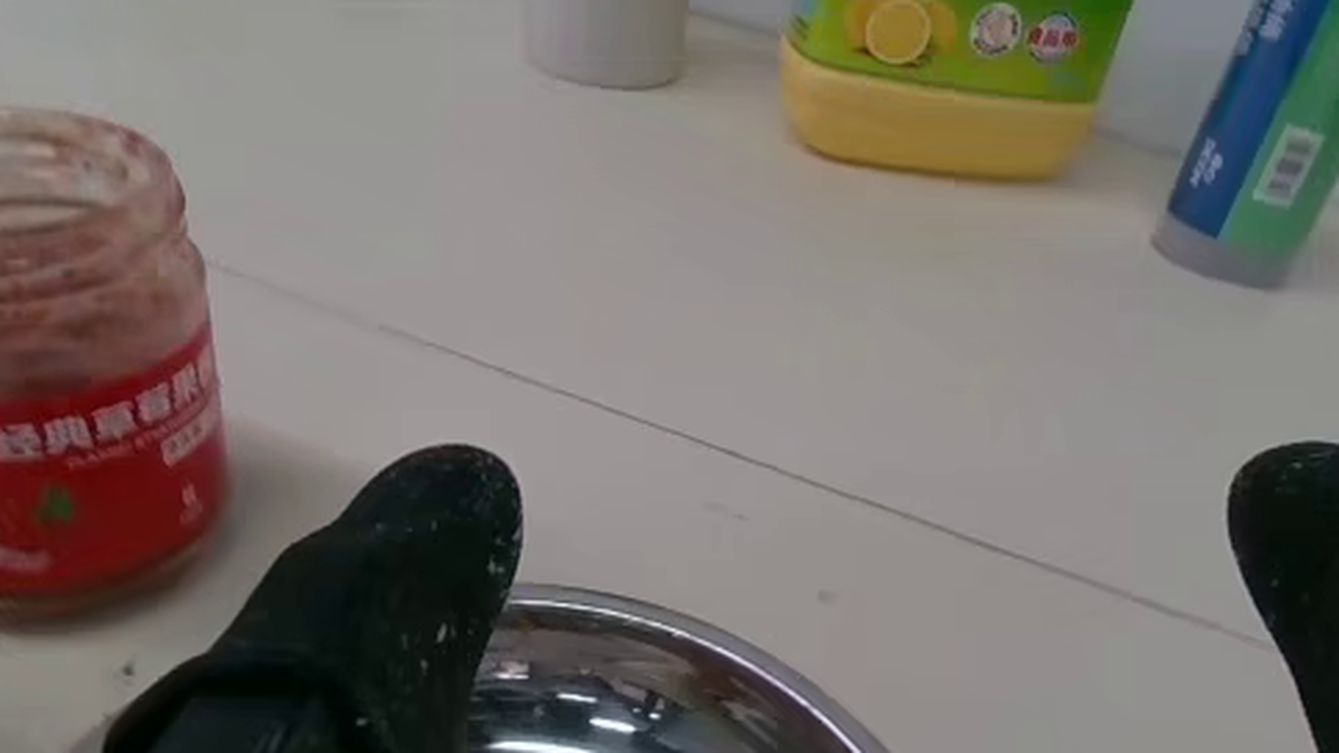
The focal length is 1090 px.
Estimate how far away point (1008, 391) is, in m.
0.355
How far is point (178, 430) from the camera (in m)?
0.209
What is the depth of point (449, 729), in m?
0.084
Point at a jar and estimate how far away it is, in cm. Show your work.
Location: (62, 466)
Opposite edges: (59, 114), (59, 613)
Size in the image = 613 - 114 = 499 px
True size ≈ 9.6 cm
Distance from the camera = focal length * true size / size in the image = 1090 * 9.6 / 499 = 21.0 cm
